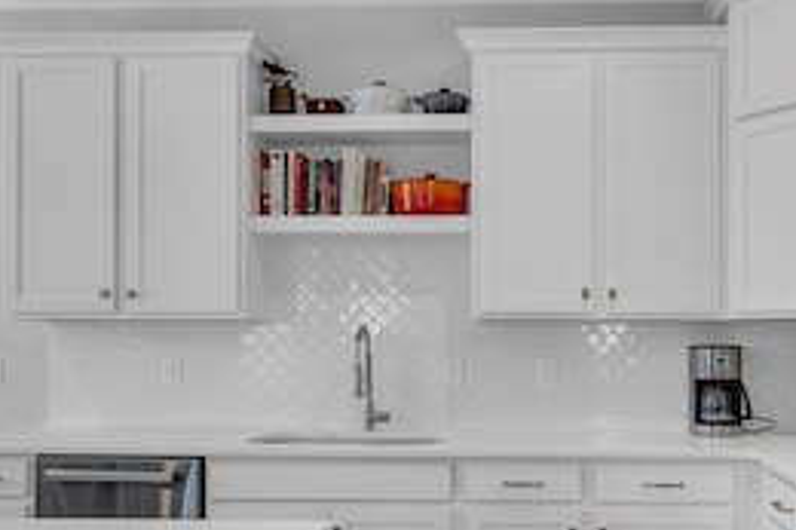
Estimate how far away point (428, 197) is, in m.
3.82
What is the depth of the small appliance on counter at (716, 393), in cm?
376.8
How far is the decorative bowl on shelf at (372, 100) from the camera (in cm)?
381.1
